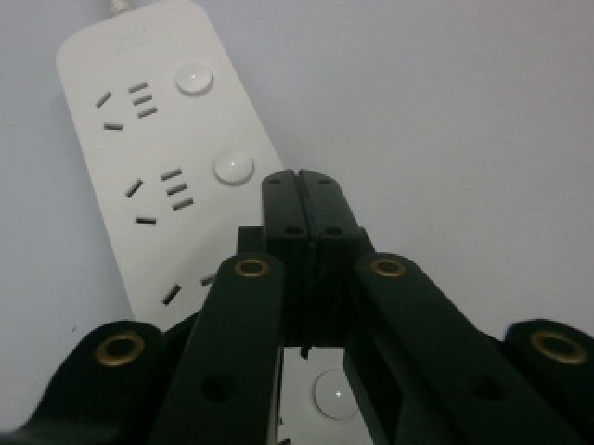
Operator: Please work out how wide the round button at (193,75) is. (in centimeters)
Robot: 1.4 cm
